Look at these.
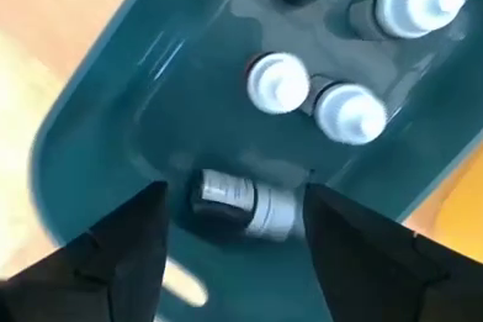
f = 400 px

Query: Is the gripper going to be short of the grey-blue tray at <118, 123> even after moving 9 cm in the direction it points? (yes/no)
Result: No.
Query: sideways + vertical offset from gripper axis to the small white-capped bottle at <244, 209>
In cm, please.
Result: Right 0.5 cm, then down 2.3 cm.
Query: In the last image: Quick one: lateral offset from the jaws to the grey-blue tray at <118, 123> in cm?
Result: Left 4.2 cm.
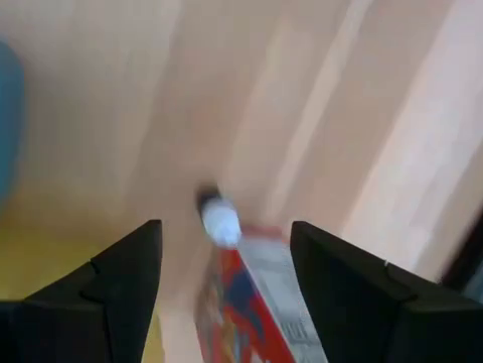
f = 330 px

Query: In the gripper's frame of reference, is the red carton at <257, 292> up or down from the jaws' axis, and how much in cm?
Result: Down 4.2 cm.
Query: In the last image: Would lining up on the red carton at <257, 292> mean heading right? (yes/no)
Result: Yes.
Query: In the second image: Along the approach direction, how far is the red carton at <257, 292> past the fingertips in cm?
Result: 2.2 cm.
